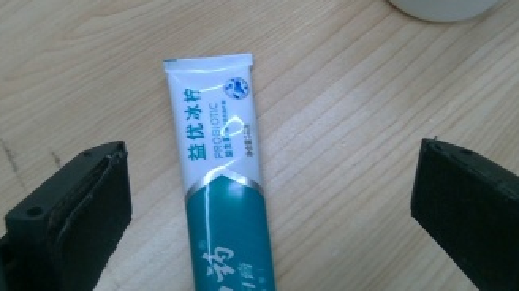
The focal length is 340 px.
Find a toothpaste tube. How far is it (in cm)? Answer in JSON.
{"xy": [209, 79], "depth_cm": 17.1}
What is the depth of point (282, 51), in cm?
18.7
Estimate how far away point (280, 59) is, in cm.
18.5
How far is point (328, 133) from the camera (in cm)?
17.1
